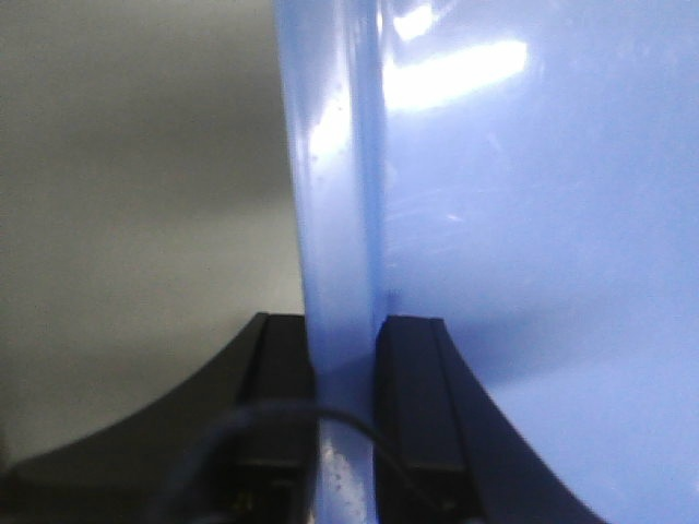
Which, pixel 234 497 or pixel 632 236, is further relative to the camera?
pixel 632 236

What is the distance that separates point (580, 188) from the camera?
12.4cm

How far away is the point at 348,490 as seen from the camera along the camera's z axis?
4.24 inches

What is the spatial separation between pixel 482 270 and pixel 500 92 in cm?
4.1

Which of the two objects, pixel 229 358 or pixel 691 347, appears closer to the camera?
pixel 229 358

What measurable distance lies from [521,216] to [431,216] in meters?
0.021

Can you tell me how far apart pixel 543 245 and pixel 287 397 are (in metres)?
0.075

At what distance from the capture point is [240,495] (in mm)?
74

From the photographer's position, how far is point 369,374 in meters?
0.103

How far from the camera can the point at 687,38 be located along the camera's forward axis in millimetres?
119

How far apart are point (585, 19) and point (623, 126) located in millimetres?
25

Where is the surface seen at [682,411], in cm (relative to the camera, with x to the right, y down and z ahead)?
(9.1, 4.6, 14.3)

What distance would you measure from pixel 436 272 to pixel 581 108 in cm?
4.9

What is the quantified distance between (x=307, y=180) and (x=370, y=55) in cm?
4.0

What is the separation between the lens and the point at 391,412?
0.080 meters

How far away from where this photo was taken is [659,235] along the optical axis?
131mm

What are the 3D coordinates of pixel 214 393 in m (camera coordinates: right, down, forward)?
(-0.018, 0.023, 0.079)

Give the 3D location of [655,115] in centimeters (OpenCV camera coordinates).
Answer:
(7.2, -2.8, 12.3)

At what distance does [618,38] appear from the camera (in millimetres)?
117

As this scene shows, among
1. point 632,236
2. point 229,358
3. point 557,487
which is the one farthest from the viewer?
point 632,236

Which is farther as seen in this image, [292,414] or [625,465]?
[625,465]

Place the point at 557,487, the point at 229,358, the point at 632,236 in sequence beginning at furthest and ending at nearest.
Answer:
the point at 632,236
the point at 229,358
the point at 557,487

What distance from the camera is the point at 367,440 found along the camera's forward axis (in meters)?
0.104
